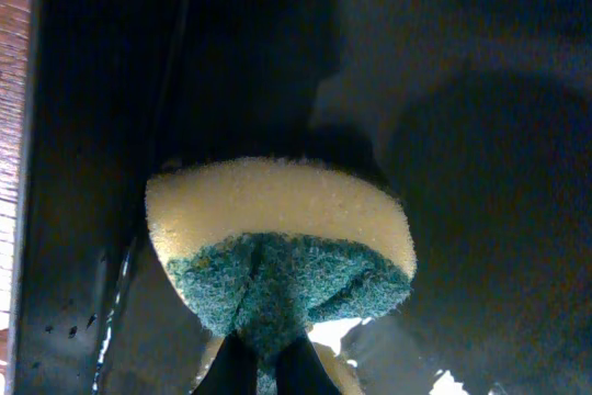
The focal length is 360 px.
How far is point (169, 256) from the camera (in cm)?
7.1
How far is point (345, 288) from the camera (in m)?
0.085
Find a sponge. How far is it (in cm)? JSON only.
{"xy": [281, 236], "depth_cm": 7.2}
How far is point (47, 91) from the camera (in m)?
0.042
